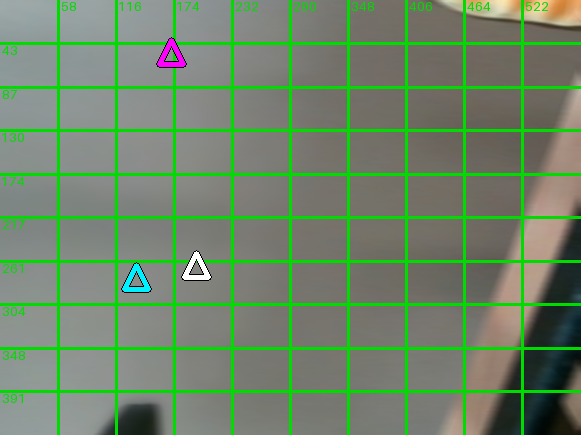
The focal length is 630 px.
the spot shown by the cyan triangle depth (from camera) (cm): 40.4
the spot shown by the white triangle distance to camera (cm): 40.0
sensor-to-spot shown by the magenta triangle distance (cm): 35.3
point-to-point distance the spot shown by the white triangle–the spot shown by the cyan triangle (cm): 3.7
